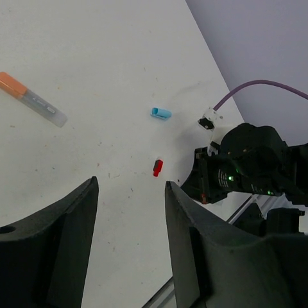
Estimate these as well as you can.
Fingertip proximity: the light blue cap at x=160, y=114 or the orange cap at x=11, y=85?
Looks like the orange cap.
